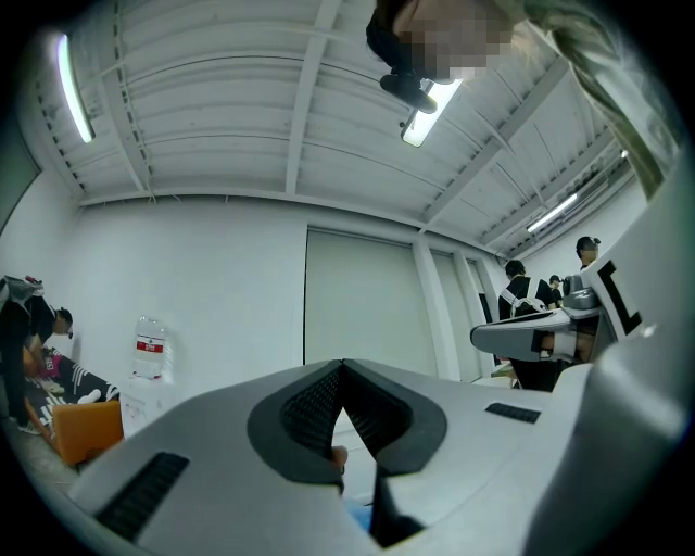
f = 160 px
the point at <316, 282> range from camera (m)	1.64
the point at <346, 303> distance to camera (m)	1.66
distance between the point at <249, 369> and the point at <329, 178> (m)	1.97
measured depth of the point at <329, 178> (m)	1.65
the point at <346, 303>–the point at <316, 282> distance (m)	0.37
